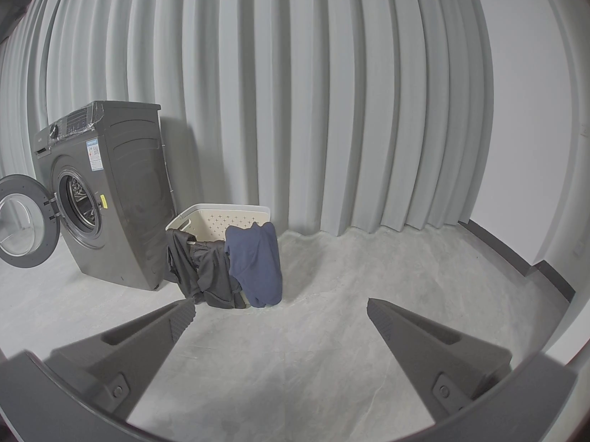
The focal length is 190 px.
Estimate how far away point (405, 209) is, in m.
1.072
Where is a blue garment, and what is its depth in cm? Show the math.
Pixel: (251, 248)
Edges: (229, 269), (279, 261)
Span in the image = sqrt((279 - 229)^2 + (269 - 261)^2) = 51 px
True span ≈ 16.4 cm
Depth = focal length * true span / span in the image = 190 * 16.4 / 51 = 61.1 cm
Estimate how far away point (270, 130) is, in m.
0.890
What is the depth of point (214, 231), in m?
0.877
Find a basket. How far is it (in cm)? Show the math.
Pixel: (206, 221)
Edges: (170, 222), (265, 222)
Span in the image = 265 - 170 = 95 px
True span ≈ 40.1 cm
Depth = focal length * true span / span in the image = 190 * 40.1 / 95 = 80.2 cm
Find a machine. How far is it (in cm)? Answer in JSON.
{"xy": [130, 195], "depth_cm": 63.1}
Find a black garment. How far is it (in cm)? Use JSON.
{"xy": [199, 267], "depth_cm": 60.0}
